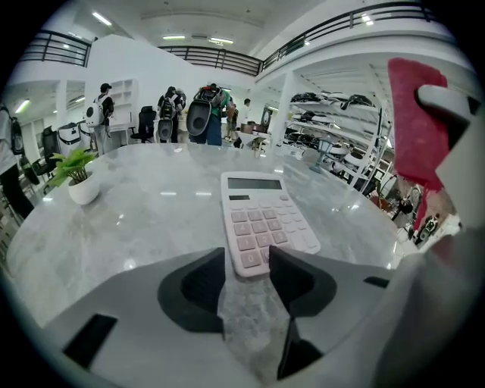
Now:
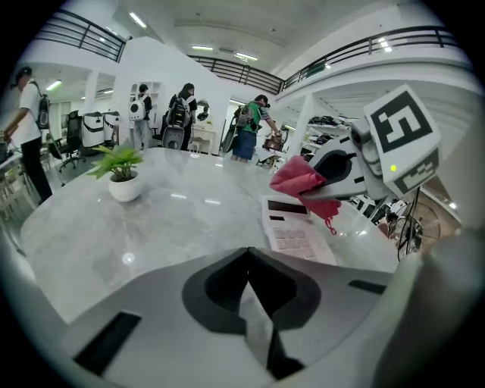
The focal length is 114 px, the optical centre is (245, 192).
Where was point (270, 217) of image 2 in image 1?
[230, 196]
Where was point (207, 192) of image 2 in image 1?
[167, 181]
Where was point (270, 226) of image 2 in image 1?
[228, 207]
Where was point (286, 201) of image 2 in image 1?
[252, 177]
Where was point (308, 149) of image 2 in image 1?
[292, 129]
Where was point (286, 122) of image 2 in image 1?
[269, 103]
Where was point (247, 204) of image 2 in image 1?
[212, 187]
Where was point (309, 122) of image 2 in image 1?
[291, 100]
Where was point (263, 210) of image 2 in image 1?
[222, 190]
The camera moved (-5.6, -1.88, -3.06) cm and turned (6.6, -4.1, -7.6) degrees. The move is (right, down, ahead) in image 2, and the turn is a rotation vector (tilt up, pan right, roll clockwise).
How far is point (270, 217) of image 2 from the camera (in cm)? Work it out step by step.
Match in image 1: (230, 196)
Lens distortion: small
Without the rotation = (230, 196) rotated by (-6.6, 4.1, 7.6) degrees = (237, 208)
Parallax in x = 237 − 270 = -33 px
Pixels from centre = 237 − 245 = -8 px
Depth = (focal length × move right − pixels from centre × move ahead) ÷ parallax = (114 × (-5.6) − (-8) × (-3.06)) ÷ (-33) = (-638.4 − 24.48) ÷ (-33) = -662.88 ÷ (-33) = 20.1 cm
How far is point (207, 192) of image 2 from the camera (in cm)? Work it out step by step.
Match in image 1: (167, 181)
Lens distortion: too large to triangulate
Estimated depth ≈ 25.4 cm
